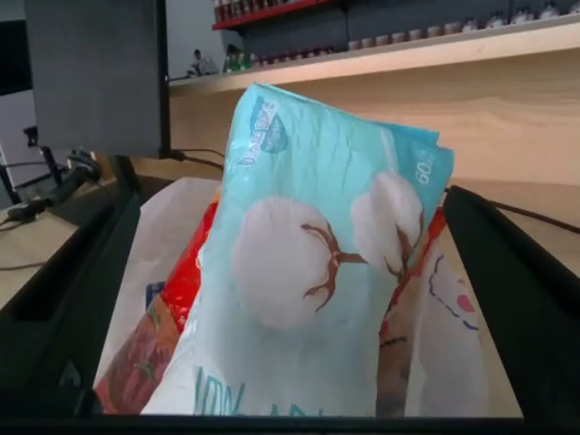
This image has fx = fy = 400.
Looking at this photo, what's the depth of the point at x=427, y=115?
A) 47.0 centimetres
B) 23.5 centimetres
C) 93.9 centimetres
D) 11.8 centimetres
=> A) 47.0 centimetres
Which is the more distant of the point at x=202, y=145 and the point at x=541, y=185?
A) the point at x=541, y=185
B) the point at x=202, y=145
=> B) the point at x=202, y=145
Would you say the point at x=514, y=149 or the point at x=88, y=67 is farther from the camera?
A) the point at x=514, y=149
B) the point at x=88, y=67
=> B) the point at x=88, y=67
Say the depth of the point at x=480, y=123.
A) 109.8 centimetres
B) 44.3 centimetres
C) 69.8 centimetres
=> B) 44.3 centimetres
